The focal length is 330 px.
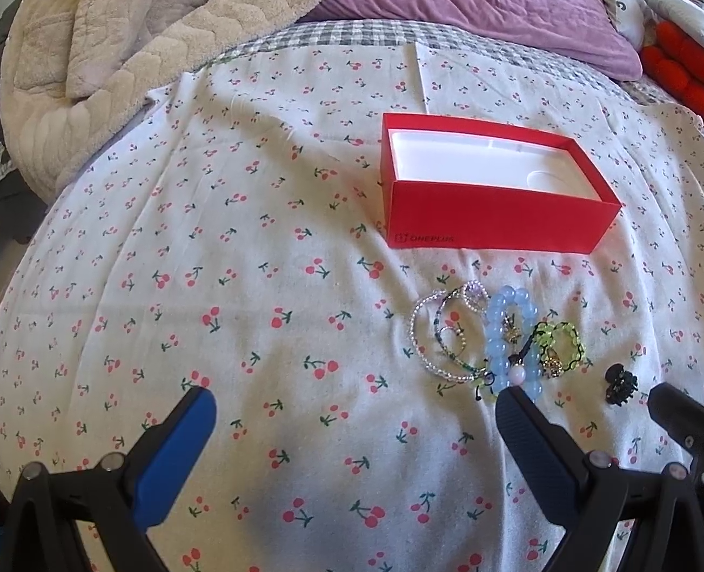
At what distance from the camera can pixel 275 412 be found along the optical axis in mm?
167

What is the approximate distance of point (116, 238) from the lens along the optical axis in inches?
10.41

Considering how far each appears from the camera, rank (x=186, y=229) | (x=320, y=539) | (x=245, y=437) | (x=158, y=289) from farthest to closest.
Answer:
(x=186, y=229) > (x=158, y=289) > (x=245, y=437) > (x=320, y=539)

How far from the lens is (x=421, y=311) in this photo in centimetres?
20.3

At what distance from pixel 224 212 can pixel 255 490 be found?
0.204 meters

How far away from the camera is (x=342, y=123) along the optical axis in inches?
11.96

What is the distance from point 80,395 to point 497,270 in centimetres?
31.6

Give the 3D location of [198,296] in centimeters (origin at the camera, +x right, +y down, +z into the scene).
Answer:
(-10.5, 0.6, 21.0)

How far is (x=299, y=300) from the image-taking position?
204 millimetres

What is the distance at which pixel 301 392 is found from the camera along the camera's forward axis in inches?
6.80

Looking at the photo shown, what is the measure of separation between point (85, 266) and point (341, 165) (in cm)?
26.3

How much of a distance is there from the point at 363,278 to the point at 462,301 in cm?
6.5

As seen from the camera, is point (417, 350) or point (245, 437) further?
point (417, 350)

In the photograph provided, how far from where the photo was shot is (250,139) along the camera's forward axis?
11.80 inches

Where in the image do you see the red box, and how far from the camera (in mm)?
(497, 209), 195 mm

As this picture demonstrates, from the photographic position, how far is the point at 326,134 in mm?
297

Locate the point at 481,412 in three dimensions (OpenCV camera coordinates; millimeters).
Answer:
(72, 70, 165)

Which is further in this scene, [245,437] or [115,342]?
[115,342]
